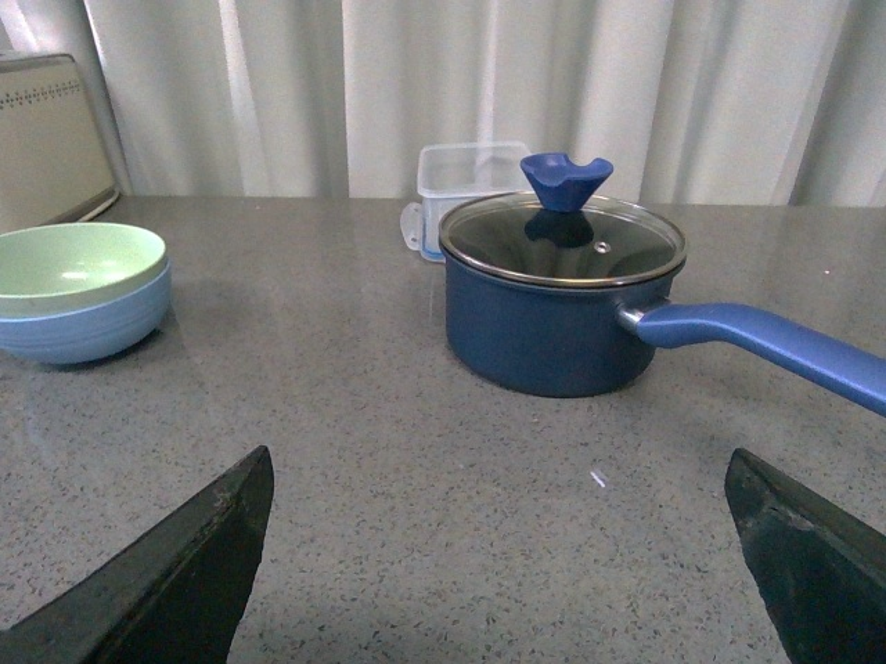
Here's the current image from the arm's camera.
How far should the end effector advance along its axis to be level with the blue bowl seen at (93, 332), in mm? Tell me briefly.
Around 244 mm forward.

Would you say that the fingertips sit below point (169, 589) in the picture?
No.

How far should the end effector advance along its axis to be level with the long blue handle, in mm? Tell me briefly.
Around 119 mm forward.

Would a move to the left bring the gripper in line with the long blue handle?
No.

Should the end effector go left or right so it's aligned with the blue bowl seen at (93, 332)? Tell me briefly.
Going by the photo, left.

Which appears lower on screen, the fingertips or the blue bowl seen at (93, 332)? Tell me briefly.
The fingertips are lower in the photo.

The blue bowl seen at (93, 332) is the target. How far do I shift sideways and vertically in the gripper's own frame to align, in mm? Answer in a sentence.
It's 245 mm left and 111 mm down.

